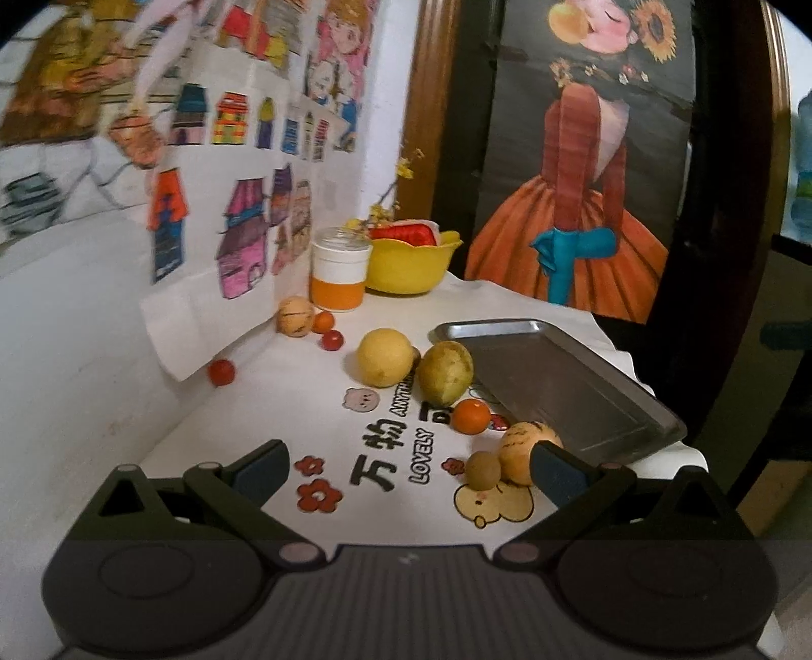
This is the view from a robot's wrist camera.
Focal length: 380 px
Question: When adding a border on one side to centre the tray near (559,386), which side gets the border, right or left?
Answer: Right.

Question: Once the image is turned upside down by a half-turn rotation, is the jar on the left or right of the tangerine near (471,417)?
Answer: Right.

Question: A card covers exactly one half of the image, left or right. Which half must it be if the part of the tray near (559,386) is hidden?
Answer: Right.

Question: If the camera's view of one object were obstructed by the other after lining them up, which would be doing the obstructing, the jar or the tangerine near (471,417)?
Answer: The tangerine.

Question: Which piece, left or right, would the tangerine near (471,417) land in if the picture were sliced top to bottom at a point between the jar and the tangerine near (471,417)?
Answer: Right.

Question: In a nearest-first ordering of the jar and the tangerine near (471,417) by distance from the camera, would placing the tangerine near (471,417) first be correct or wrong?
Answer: Correct.

